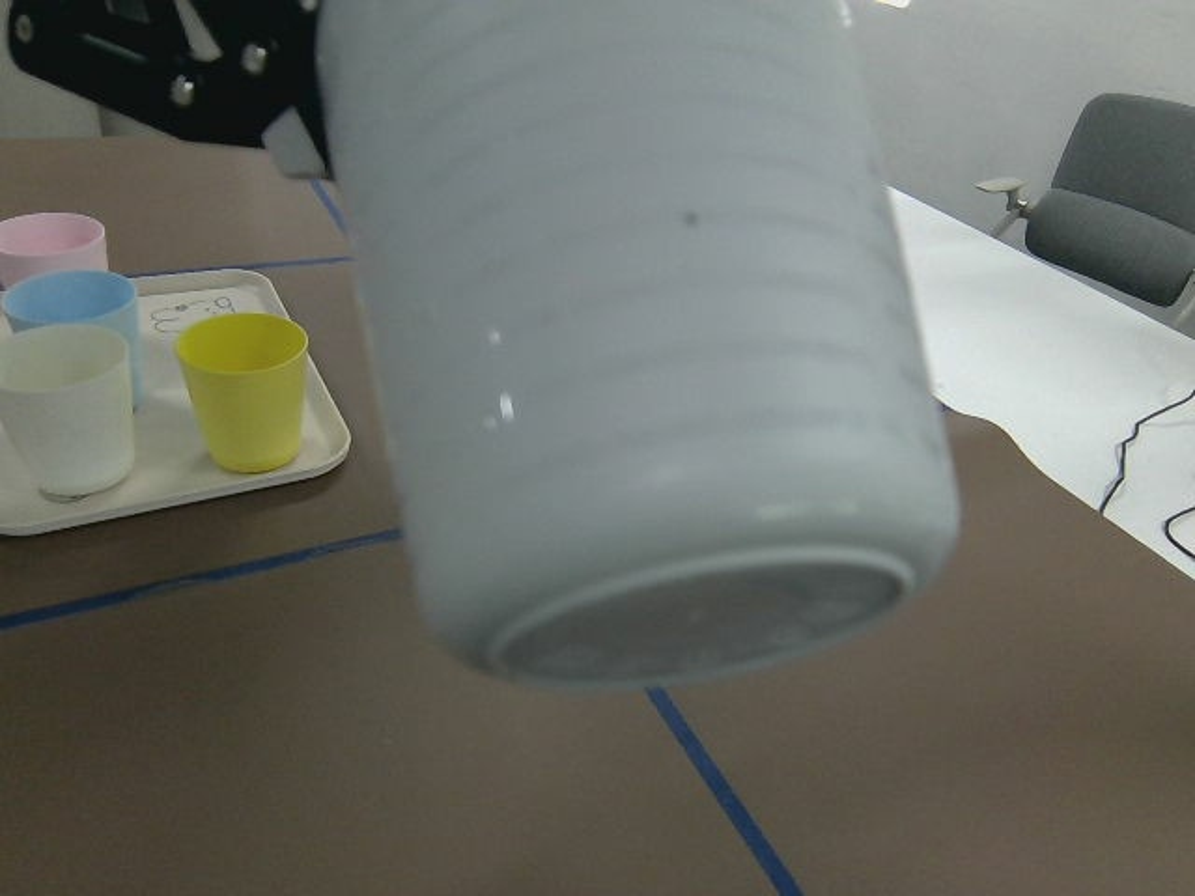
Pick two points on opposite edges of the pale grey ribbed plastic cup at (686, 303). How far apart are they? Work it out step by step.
Physical size ≈ 7.2 cm
Endpoints: (372, 366), (903, 261)
Apparent size = √((903 - 372)² + (366 - 261)²) = 541 px
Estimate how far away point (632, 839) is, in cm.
38.9
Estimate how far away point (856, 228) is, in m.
0.11
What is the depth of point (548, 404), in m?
0.09
